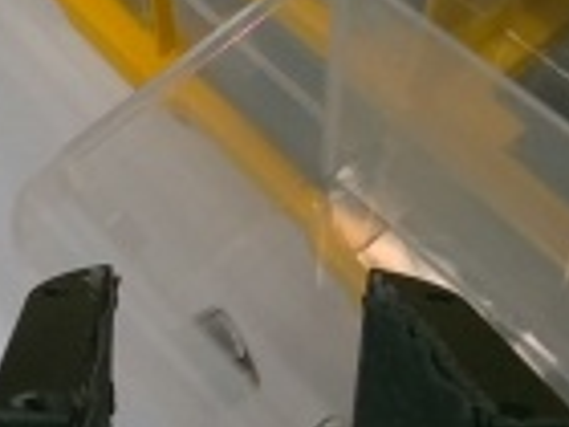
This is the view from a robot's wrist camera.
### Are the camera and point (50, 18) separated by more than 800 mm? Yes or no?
No

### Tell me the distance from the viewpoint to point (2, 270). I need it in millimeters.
Around 350 mm

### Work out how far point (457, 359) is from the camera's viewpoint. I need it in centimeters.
Around 8.4 cm

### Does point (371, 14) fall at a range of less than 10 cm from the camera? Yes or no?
No

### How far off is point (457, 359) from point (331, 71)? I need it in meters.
Around 0.124 m

